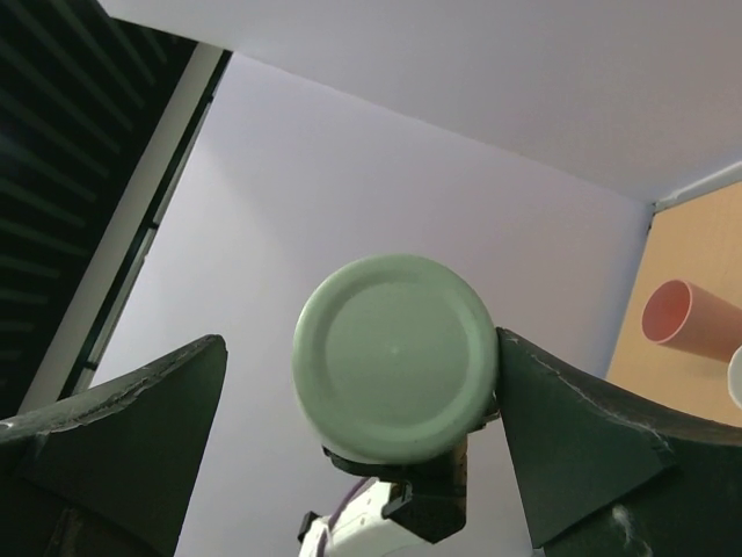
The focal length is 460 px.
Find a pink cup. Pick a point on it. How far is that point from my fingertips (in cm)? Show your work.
Where the fingertips would meet: at (357, 341), depth ≈ 14.9 cm
Pink cup: at (704, 333), depth ≈ 52.8 cm
Forward = object depth − fingertip depth = 52.8 − 14.9 = 37.9 cm
Right of the fingertips ≈ 39.1 cm
Down from the fingertips ≈ 4.1 cm
Total distance = √(forward² + right² + down²) = √(37.9² + 39.1² + 4.1²) = 54.6 cm
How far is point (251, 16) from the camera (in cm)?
79.9
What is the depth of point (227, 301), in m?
0.88
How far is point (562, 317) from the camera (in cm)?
89.8
